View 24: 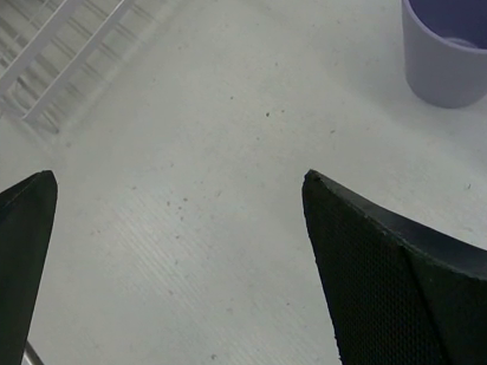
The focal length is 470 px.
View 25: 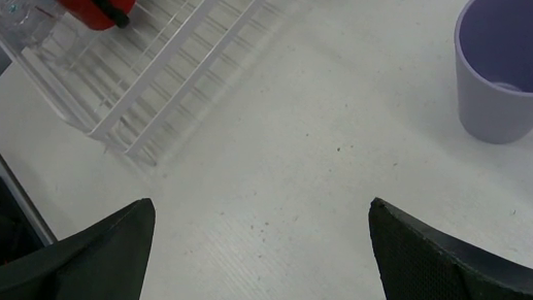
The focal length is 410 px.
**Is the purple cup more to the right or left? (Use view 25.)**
Right

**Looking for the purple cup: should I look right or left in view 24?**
Right

